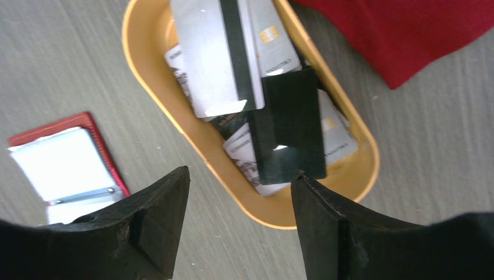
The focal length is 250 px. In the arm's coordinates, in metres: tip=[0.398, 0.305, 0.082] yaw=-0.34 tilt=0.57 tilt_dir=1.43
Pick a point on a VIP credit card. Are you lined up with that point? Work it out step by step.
VIP credit card: at (213, 21)
Spot straight below the gripper: (248, 145)
Error right in the picture ~ -0.025 m
Error up in the picture ~ 0.089 m
Picture right, in the arm's axes = (cos(yaw), sin(yaw)) = (cos(-0.34), sin(-0.34)) = (0.943, -0.333)
Picture up, in the arm's axes = (-sin(yaw), cos(yaw)) = (0.333, 0.943)
Move = error right * picture right + error up * picture up = -0.025 * (0.943, -0.333) + 0.089 * (0.333, 0.943) = (0.006, 0.092) m
New position = tip + move = (0.398, 0.305) + (0.006, 0.092) = (0.404, 0.397) m
Length of the move = sqrt(0.006**2 + 0.092**2) = 0.092 m
Lined up (within 0.02 m)? 0.092 >= 0.02, so no
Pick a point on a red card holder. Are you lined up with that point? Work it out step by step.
Red card holder: at (81, 119)
Spot straight below the gripper: (248, 145)
Error right in the picture ~ -0.159 m
Error up in the picture ~ 0.012 m
Picture right, in the arm's axes = (cos(yaw), sin(yaw)) = (cos(-0.34), sin(-0.34)) = (0.943, -0.333)
Picture up, in the arm's axes = (-sin(yaw), cos(yaw)) = (0.333, 0.943)
Move = error right * picture right + error up * picture up = -0.159 * (0.943, -0.333) + 0.012 * (0.333, 0.943) = (-0.146, 0.064) m
New position = tip + move = (0.398, 0.305) + (-0.146, 0.064) = (0.252, 0.369) m
Length of the move = sqrt((-0.146)**2 + 0.064**2) = 0.159 m
Lined up (within 0.02 m)? 0.159 >= 0.02, so no
